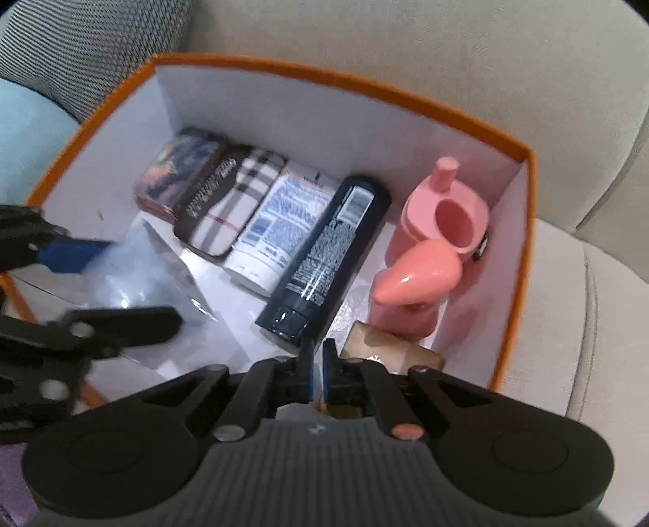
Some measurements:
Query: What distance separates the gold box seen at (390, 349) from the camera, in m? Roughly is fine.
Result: 0.17 metres.
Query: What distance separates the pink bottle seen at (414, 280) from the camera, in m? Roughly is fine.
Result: 0.12 metres.
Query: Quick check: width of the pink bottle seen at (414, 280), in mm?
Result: 29 millimetres.
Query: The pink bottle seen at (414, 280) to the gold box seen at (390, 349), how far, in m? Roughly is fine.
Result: 0.06 metres.
